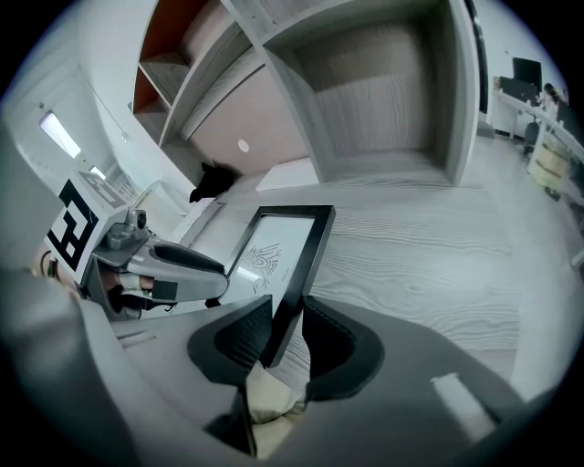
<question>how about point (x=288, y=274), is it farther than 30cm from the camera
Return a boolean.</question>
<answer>False</answer>
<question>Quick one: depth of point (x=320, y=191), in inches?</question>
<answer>10.6in.</answer>
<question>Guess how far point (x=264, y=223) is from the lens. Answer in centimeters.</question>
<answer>16.2cm.</answer>
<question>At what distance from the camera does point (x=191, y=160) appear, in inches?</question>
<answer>20.9in.</answer>
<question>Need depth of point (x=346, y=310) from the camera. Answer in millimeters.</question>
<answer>77mm.</answer>
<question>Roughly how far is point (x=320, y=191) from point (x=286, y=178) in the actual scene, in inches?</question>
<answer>5.0in.</answer>
